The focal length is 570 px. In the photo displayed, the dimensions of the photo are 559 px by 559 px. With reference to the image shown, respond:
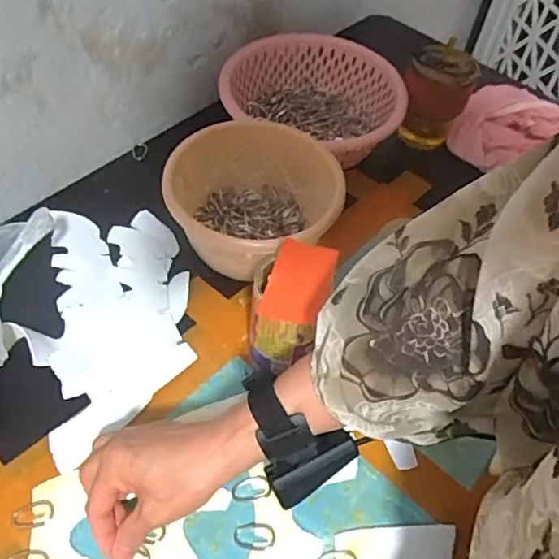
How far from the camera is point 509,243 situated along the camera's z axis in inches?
12.40

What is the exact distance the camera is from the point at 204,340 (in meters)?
0.559

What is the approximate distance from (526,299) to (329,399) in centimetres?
13.0

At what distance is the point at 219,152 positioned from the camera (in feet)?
1.979

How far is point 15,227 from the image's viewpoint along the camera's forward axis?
0.528 metres

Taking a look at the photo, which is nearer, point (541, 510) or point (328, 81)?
point (541, 510)

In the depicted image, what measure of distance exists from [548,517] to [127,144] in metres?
0.603

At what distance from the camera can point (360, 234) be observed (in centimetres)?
67.2

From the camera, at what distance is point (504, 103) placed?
2.463 feet

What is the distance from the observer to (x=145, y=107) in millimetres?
684

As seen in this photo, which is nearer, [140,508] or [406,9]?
[140,508]

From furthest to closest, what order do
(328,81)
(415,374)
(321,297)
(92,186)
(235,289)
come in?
1. (328,81)
2. (92,186)
3. (235,289)
4. (321,297)
5. (415,374)

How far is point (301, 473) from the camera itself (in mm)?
410

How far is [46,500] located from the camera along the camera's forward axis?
0.456 m

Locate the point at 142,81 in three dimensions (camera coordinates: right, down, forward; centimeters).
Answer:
(-15.9, -23.0, 65.8)

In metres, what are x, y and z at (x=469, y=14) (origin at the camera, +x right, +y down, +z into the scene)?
(0.394, -0.551, 1.174)

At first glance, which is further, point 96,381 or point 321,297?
point 96,381

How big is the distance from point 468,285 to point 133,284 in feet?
1.152

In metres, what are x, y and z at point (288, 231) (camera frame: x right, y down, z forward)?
(0.010, -0.054, 0.632)

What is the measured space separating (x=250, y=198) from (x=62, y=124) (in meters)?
0.221

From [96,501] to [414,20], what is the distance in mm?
1014

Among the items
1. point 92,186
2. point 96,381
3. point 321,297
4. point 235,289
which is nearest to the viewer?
point 321,297

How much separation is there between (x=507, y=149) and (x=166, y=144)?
17.46 inches
